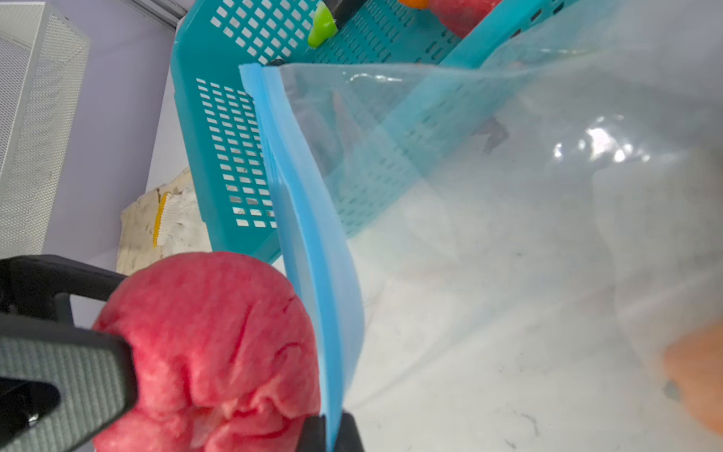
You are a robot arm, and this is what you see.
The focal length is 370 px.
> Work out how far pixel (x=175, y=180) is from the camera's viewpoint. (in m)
It's about 0.483 meters away.
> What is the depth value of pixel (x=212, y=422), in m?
Looks like 0.091 meters.
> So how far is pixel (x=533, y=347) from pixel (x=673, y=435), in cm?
Best guess: 6.2 centimeters.
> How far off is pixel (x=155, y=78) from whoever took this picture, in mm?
Pixel (x=155, y=78) sits about 610 millimeters away.
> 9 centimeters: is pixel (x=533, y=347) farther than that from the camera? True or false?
True.
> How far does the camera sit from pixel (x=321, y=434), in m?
Looks like 0.083 meters.
